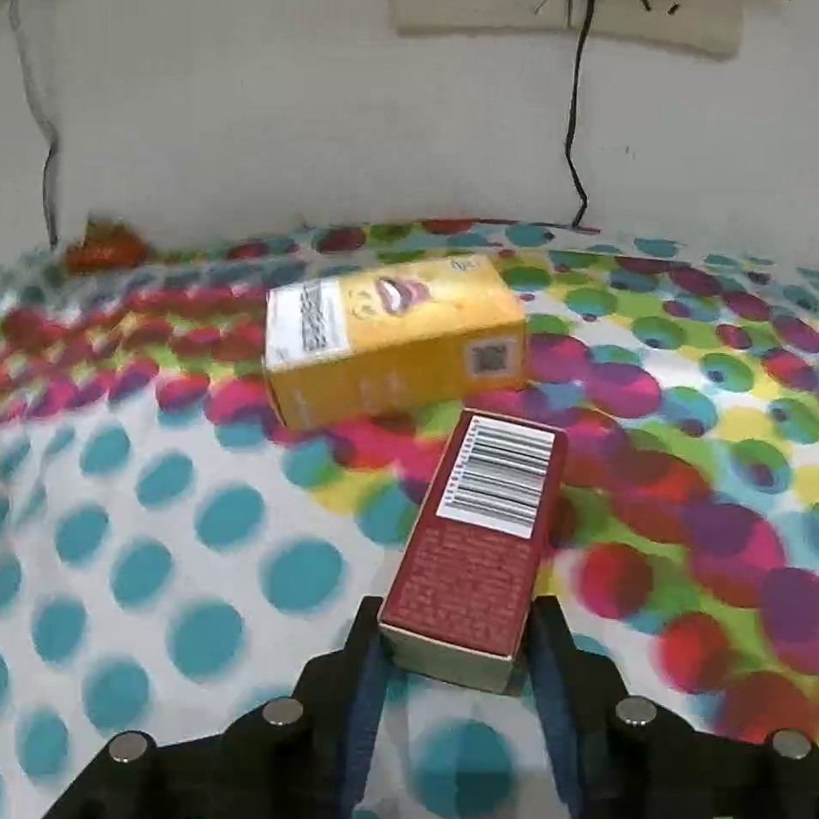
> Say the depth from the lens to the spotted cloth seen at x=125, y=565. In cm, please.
14.2
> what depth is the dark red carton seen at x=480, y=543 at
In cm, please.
10.8
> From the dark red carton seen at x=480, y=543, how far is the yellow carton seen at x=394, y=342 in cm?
7.8
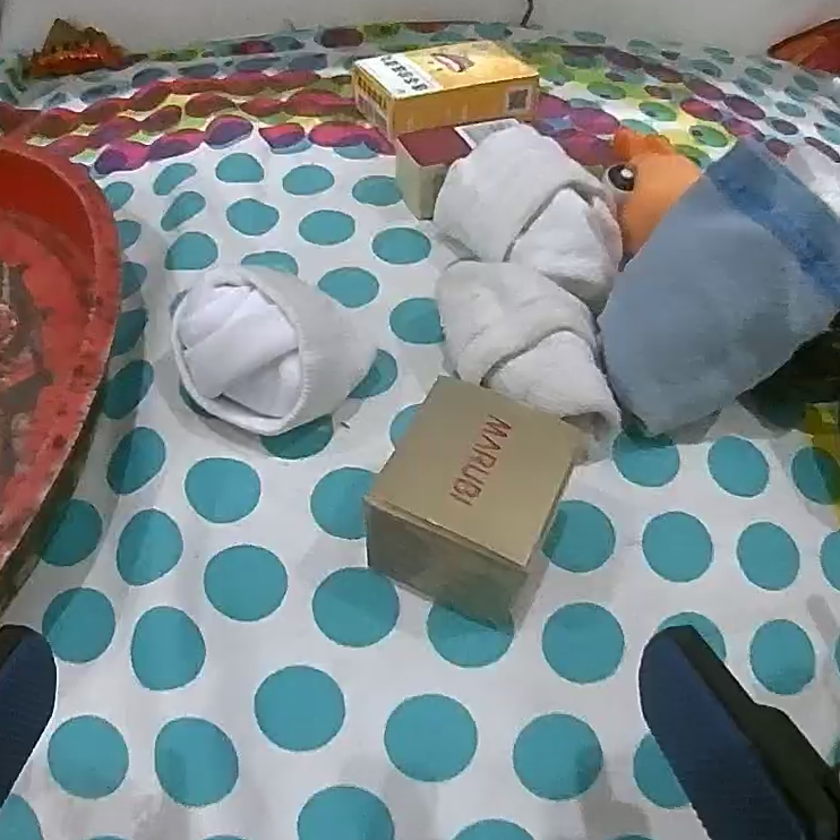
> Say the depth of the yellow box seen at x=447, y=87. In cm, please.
31.3
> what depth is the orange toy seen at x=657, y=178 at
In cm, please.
23.9
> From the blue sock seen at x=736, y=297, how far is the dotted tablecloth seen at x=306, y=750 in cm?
18.0
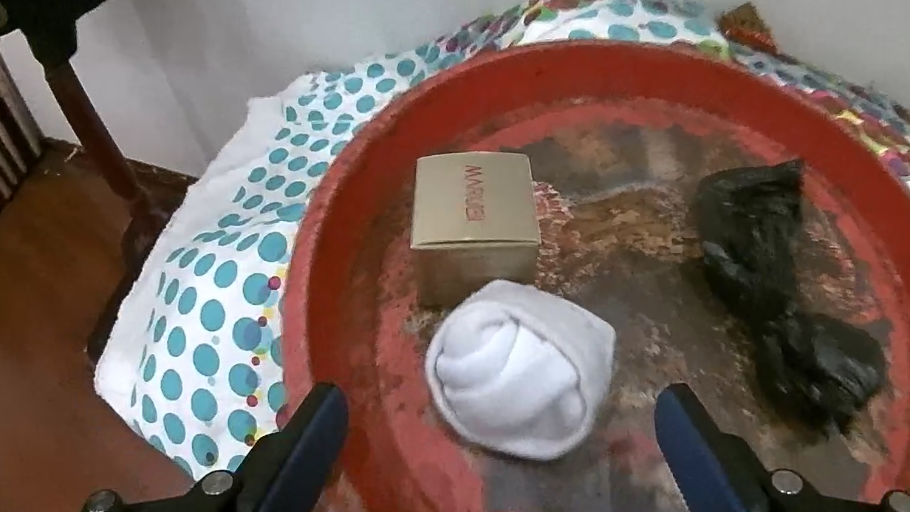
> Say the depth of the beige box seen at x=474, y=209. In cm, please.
15.7
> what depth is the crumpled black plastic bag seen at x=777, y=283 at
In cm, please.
15.1
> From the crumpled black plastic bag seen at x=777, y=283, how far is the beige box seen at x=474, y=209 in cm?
11.7
